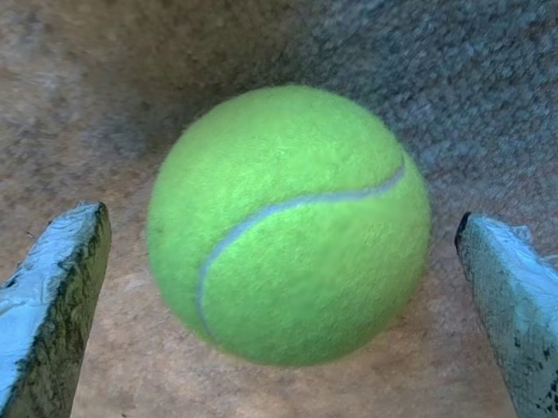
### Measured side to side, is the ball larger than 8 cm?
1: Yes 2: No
2

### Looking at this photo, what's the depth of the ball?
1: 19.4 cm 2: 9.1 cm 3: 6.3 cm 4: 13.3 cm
2

